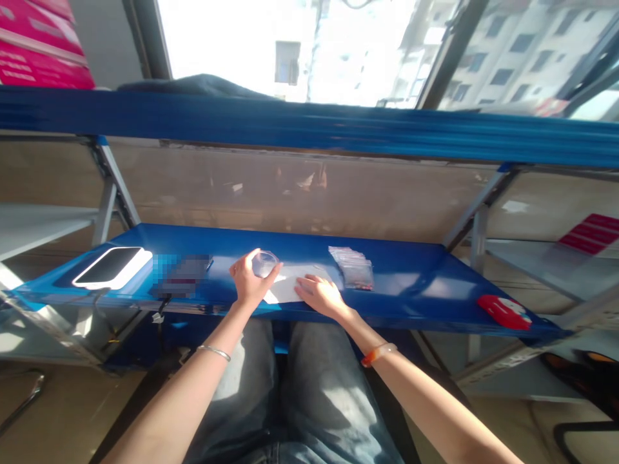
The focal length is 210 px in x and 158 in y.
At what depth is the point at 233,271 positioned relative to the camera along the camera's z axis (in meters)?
0.408

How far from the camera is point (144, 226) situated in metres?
0.693

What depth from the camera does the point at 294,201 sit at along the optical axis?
4.058 feet

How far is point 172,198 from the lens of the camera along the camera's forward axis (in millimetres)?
1213

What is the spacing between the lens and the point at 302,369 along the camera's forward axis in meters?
0.392

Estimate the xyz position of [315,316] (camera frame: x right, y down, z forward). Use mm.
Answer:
(11, 247, 454)

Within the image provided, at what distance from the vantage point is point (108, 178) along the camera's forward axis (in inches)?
22.05

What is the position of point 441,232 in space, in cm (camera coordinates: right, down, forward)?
(62.1, 0.1, 107.1)

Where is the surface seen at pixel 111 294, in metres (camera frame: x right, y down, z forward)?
(-0.418, 0.178, 0.385)

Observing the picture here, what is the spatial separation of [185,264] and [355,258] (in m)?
0.440

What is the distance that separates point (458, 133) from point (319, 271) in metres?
0.434

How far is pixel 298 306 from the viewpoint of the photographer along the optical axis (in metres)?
0.432

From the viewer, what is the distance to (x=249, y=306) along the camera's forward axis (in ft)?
1.202

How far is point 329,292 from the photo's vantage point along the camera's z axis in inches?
16.58
